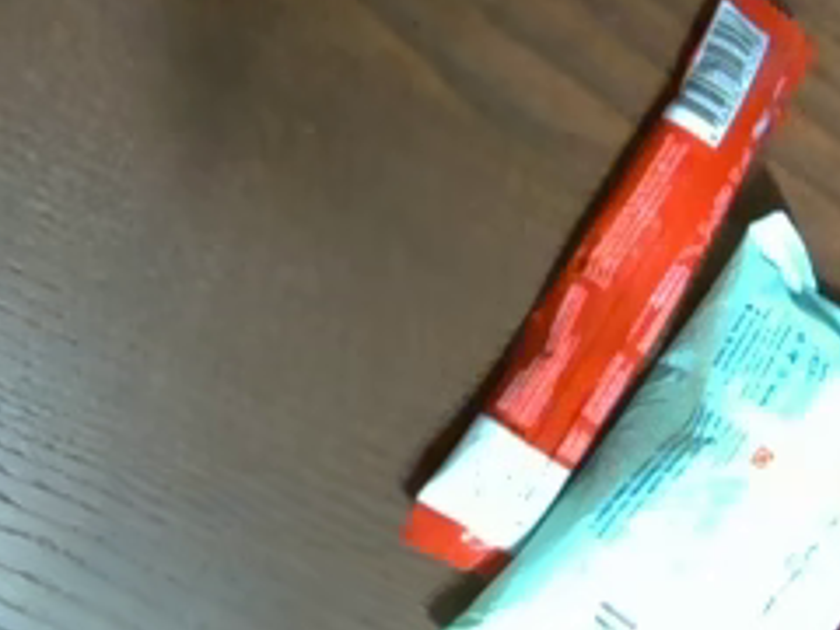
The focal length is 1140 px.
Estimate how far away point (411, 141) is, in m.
0.268
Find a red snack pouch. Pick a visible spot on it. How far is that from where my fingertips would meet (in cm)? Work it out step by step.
Where the fingertips would meet: at (354, 608), depth ≈ 9.5 cm
Red snack pouch: at (610, 302), depth ≈ 26.9 cm
Ahead = object depth - fingertip depth = 26.9 - 9.5 = 17.4 cm
Right of the fingertips ≈ 5.9 cm
Down from the fingertips ≈ -1.1 cm
Distance = √(ahead² + right² + down²) = √(17.4² + 5.9² + (-1.1)²) = 18.4 cm
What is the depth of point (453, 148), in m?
0.270
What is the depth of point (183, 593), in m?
0.263
